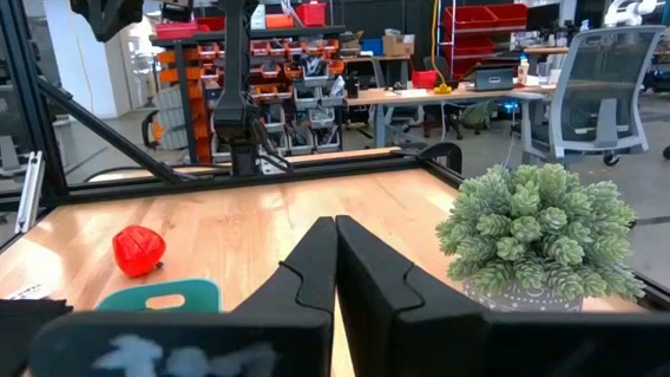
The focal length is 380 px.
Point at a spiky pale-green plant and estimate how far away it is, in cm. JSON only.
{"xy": [533, 229], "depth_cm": 27.2}
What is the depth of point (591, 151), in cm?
201.8
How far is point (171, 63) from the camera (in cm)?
249.3
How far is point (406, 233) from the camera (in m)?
0.515
